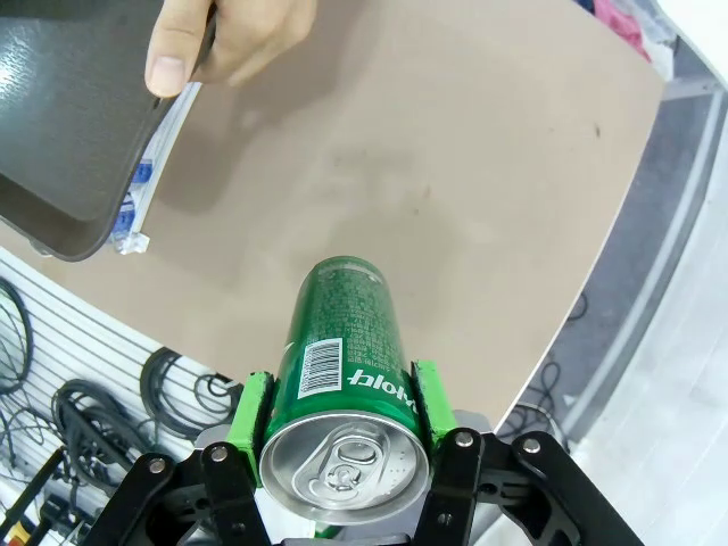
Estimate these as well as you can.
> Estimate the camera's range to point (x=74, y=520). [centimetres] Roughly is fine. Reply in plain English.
Seen from the camera, point (x=74, y=520) lies at a depth of 61 centimeters.
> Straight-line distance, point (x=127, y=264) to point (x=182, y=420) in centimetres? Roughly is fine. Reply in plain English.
The Euclidean distance from point (x=127, y=264) to point (x=182, y=420) measures 32 centimeters.
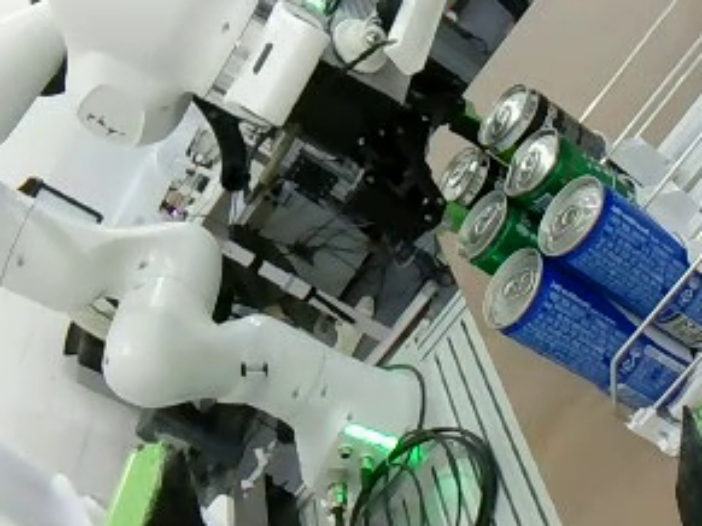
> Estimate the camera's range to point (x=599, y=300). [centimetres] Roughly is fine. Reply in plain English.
Seen from the camera, point (x=599, y=300) lies at a depth of 48 centimeters.
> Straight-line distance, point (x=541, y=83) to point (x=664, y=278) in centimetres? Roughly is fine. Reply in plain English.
The Euclidean distance from point (x=541, y=83) to point (x=664, y=278) measures 51 centimeters.
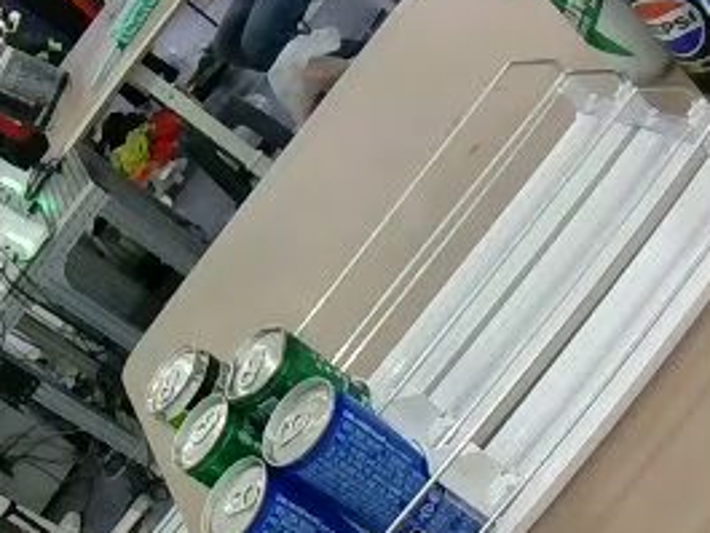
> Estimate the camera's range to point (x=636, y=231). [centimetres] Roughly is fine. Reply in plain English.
Seen from the camera, point (x=636, y=231) lies at a depth of 59 centimeters.
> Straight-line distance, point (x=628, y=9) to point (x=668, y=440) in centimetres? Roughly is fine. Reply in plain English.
The Euclidean distance from point (x=628, y=9) to point (x=668, y=440) measures 31 centimeters.
